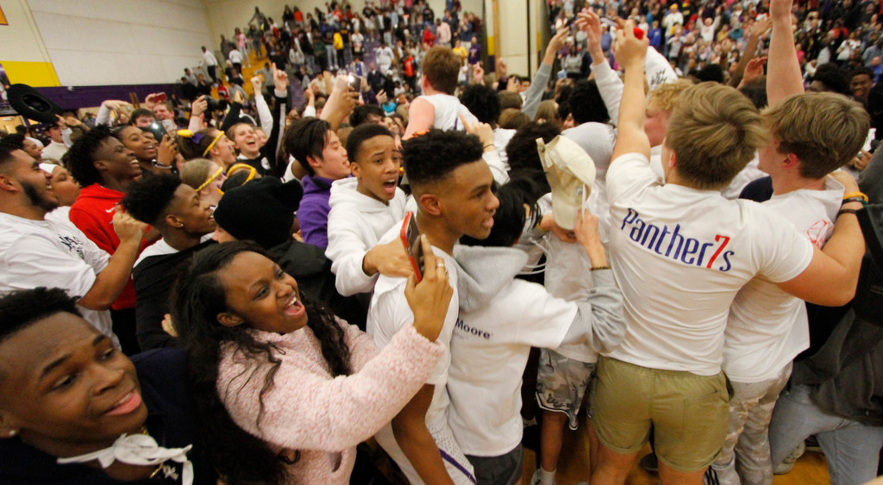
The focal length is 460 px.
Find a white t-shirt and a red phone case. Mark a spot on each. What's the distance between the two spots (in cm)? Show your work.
White t-shirt: pixel (688, 265), depth ≈ 115.6 cm
Red phone case: pixel (407, 247), depth ≈ 100.3 cm
Gap in the image plane ≈ 69.6 cm
Depth gap = 115.6 - 100.3 = 15.3 cm
Distance = sqrt(gap in the image plane^2 + depth gap^2) = sqrt(69.6^2 + 15.3^2) = 71.3 cm
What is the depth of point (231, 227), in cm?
150.0
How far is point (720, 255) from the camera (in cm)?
112.2
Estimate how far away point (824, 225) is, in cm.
122.7
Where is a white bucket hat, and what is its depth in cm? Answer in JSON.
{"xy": [567, 177], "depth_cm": 115.5}
